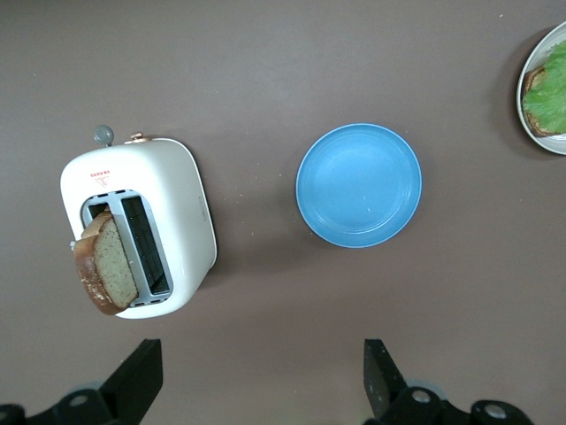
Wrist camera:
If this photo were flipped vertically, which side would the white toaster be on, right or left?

Left

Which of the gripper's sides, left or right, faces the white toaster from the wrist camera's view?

Left

